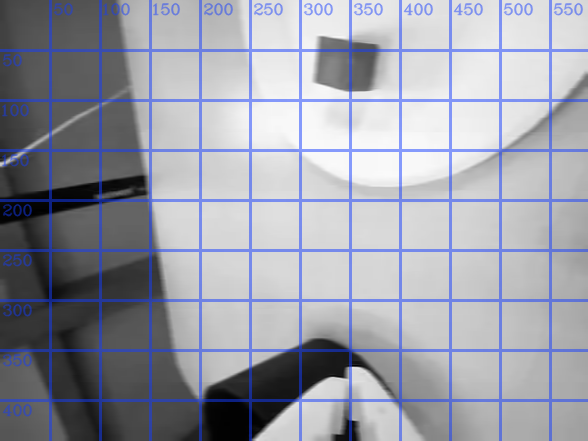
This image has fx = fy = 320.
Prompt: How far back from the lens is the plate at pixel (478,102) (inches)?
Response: 5.2 inches

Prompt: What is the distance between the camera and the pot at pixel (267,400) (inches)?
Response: 7.2 inches

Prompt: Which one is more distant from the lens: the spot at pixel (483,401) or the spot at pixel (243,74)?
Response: the spot at pixel (243,74)

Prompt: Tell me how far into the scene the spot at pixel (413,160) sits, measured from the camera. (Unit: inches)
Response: 6.0 inches

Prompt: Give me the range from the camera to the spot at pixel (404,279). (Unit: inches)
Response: 7.2 inches

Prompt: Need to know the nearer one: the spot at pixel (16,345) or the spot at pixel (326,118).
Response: the spot at pixel (326,118)

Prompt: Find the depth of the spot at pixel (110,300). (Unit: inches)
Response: 31.9 inches

